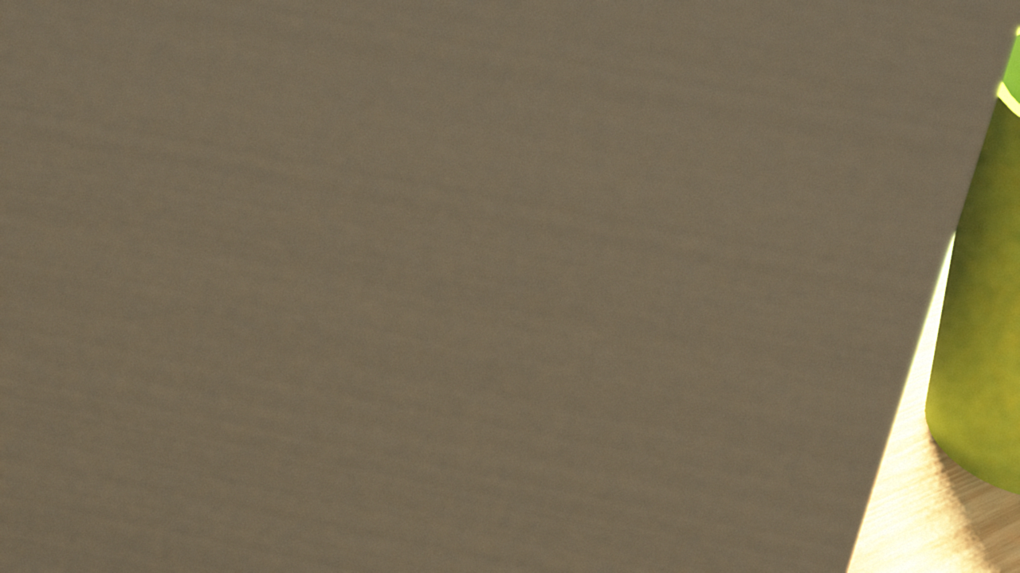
As for point (922,352) and point (773,228), the farther away is point (922,352).
Checking point (337,456) against point (381,78), the farther from the camera turns out to be point (337,456).
From the viewpoint of this photo, point (415,256) is 20.8 cm away.
Straight-line distance, point (773,228) to point (922,352): 27.5 cm.
The z-distance from the camera to point (846,216) is 19.1 cm.
